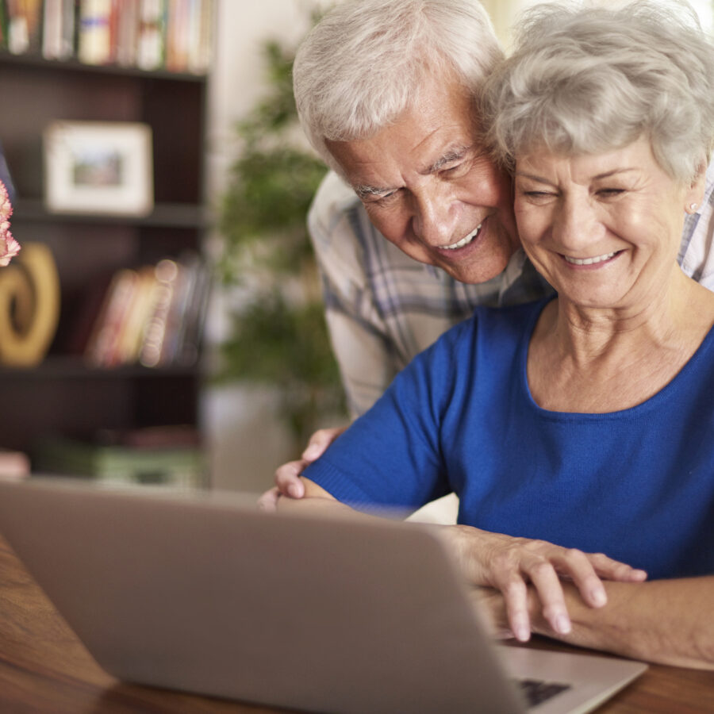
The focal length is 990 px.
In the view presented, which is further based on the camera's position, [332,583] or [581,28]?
[581,28]

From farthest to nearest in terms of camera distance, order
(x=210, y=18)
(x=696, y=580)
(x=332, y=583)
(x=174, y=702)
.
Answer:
(x=210, y=18) > (x=696, y=580) > (x=174, y=702) > (x=332, y=583)

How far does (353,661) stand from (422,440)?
0.74 metres

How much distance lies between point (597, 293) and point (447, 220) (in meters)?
0.29

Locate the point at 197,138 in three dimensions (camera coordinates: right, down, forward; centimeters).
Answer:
(-59, -80, 364)

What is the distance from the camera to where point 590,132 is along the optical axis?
1104 millimetres

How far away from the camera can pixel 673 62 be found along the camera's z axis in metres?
1.13

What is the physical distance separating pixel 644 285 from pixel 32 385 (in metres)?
2.93

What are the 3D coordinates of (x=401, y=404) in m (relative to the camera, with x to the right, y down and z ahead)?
(0.06, 0.07, 1.43)

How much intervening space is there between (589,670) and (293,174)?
319 cm

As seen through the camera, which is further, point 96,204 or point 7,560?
point 96,204

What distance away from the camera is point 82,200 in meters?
3.44

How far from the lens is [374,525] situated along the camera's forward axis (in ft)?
1.96

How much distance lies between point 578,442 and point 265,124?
2.94m

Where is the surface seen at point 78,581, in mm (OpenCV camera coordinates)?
(-216, 173, 767)

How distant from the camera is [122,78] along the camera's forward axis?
371 cm

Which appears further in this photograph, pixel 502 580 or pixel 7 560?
pixel 7 560

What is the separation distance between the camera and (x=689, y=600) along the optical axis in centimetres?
90

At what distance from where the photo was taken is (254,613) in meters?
0.69

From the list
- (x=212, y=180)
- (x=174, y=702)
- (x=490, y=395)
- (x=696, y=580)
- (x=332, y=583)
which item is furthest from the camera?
(x=212, y=180)

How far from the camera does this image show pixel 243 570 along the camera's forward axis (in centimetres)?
66

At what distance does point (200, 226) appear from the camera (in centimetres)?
357

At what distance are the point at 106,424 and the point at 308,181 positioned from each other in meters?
1.21
